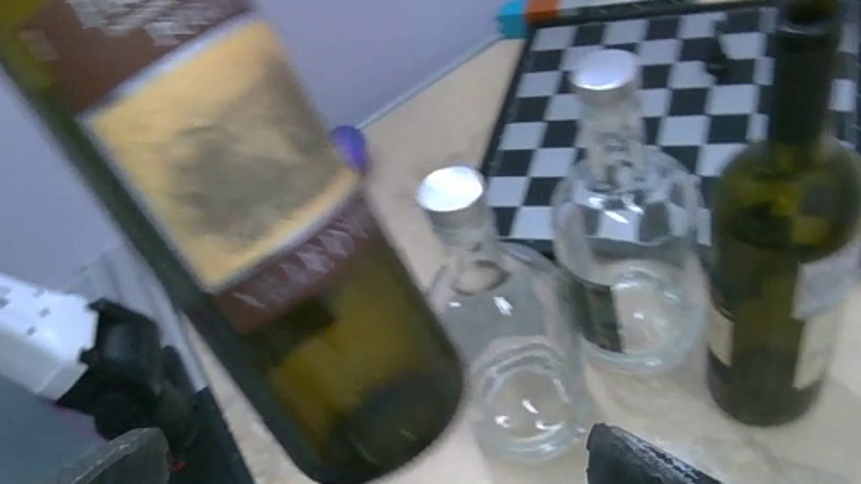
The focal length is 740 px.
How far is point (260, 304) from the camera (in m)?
0.22
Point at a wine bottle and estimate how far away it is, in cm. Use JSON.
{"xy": [133, 43], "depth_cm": 18.8}
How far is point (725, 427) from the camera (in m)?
0.51
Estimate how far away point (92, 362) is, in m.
0.53
